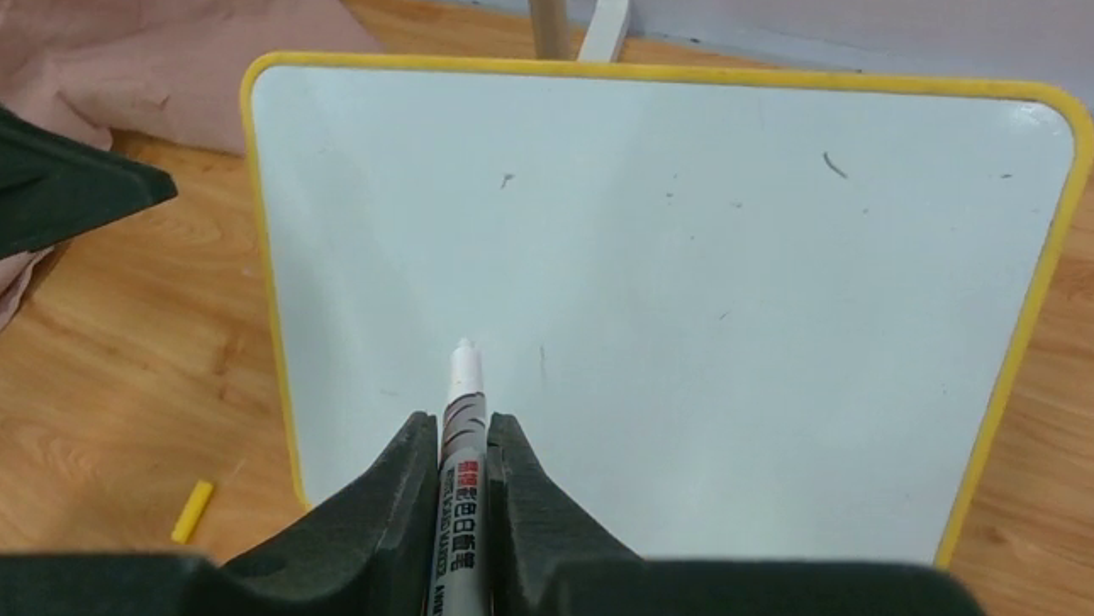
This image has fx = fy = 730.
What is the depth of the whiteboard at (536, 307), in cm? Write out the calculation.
Actual size ≈ 33.8 cm
Edge pixels: (273, 297), (1017, 326)
Size in the image = √((1017 - 273)² + (326 - 297)²) = 745 px
Depth = focal length × actual size / size in the image = 730 × 33.8 / 745 = 33.1 cm
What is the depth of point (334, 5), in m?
0.714
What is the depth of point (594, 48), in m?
0.629
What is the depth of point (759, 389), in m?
0.324
